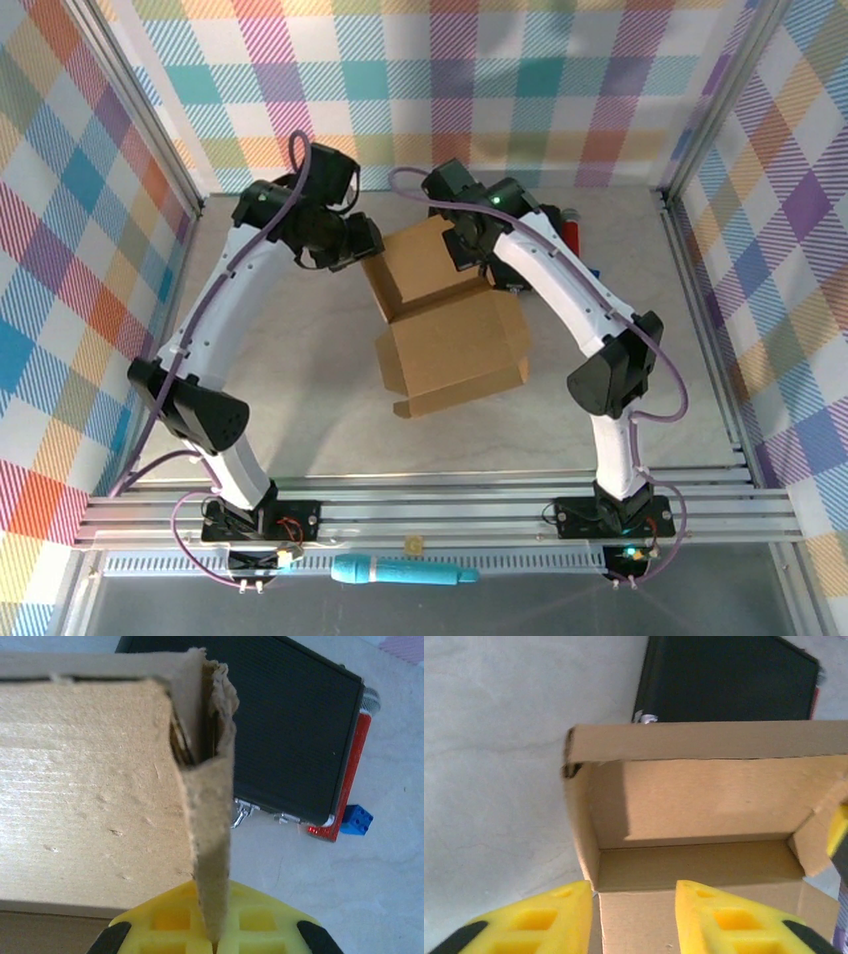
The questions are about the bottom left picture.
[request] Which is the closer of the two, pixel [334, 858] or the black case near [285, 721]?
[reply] the black case near [285, 721]
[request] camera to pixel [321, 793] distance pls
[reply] 30.9 cm
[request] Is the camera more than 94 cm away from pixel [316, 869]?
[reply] no
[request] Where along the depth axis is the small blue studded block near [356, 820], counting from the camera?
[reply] 35.1 cm
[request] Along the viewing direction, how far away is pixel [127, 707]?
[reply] 6.1 cm
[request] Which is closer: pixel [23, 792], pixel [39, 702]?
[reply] pixel [39, 702]
